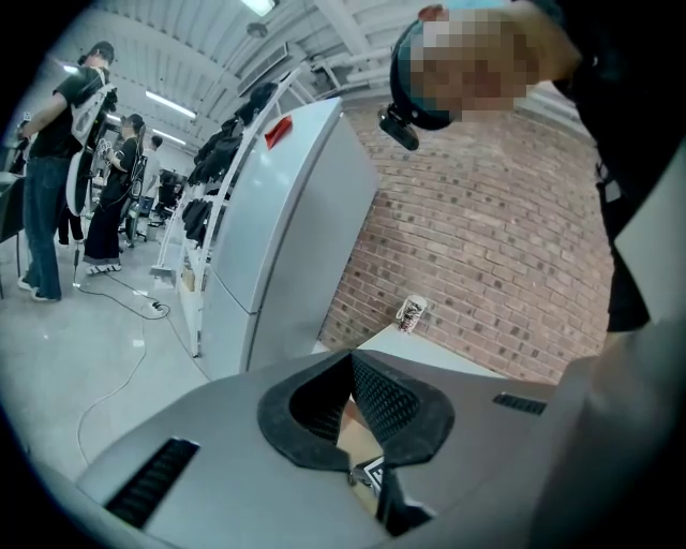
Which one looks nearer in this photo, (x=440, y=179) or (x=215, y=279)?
(x=215, y=279)

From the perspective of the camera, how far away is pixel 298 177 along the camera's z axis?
45.4 centimetres

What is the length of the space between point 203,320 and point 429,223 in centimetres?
140.6

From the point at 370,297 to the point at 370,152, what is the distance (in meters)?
1.023

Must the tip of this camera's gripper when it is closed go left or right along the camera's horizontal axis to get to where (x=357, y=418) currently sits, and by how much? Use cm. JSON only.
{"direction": "right", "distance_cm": 2.6}

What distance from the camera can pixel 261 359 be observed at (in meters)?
0.630

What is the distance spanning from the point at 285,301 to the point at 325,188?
47.9 cm

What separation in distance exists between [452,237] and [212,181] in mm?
1597

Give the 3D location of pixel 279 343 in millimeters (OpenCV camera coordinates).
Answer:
(-318, 339, 697)

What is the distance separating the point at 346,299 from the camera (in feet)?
3.274

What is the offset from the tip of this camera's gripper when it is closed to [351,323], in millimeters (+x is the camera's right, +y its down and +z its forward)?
(20, 263, 859)

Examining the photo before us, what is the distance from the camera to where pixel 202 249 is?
69.6 centimetres

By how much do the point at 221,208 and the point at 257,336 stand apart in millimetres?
678

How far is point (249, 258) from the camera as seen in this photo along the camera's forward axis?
516 mm

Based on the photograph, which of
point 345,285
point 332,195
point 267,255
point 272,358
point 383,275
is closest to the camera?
point 267,255

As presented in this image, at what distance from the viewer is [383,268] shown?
2.971 ft

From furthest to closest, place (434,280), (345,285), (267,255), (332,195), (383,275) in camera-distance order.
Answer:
(345,285) → (383,275) → (434,280) → (332,195) → (267,255)

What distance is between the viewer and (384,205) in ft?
3.075

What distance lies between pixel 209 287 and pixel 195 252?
24.1cm

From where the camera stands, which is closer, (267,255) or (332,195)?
(267,255)

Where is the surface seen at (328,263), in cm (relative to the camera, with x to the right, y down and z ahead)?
(-8.8, -4.3, 78.6)

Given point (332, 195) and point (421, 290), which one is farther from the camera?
point (421, 290)

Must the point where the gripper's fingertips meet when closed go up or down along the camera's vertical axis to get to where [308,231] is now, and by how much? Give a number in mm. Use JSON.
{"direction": "up", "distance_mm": 209}

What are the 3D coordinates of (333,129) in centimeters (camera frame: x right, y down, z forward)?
(-4.6, -52.0, 47.5)

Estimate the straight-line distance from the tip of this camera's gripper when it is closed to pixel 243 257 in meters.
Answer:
0.585

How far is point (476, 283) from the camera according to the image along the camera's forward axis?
66.5cm

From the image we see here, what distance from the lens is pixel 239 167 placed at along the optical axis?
0.687 m
